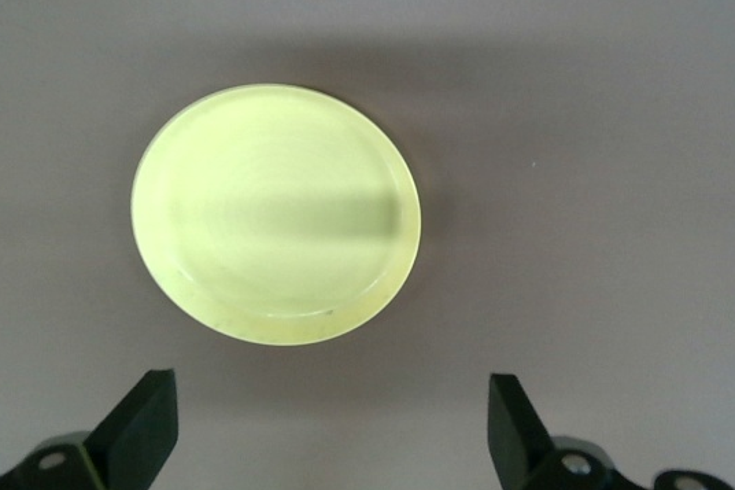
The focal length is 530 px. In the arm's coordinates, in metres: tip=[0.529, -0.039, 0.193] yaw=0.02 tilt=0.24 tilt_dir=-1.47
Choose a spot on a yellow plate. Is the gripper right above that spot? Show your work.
Yellow plate: at (276, 210)
Spot straight below the gripper: (345, 180)
Offset right in the picture ≈ -0.046 m
Offset up in the picture ≈ -0.020 m
Picture right, in the arm's axes = (cos(yaw), sin(yaw)) = (cos(0.02), sin(0.02)) = (1.000, 0.020)
Picture up, in the arm's axes = (-sin(yaw), cos(yaw)) = (-0.020, 1.000)
Move = offset right × picture right + offset up × picture up = -0.046 × (1.000, 0.020) + (-0.020) × (-0.020, 1.000) = (-0.046, -0.021) m
New position = tip + move = (0.529, -0.039) + (-0.046, -0.021) = (0.483, -0.060) m
Distance to move = √((-0.046)² + (-0.021)²) = 0.051 m
Lined up (within 0.02 m)? 0.051 ≥ 0.02, so no
